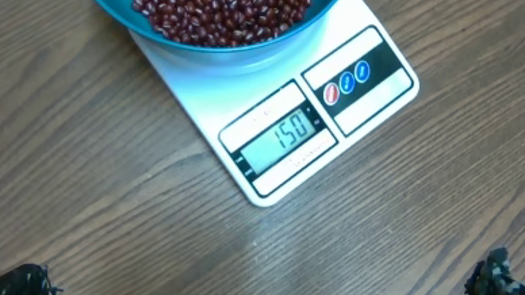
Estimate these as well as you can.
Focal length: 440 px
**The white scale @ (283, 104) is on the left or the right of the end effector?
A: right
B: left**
A

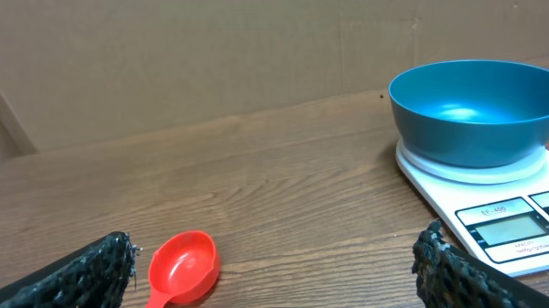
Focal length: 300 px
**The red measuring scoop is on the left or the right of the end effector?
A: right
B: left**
B

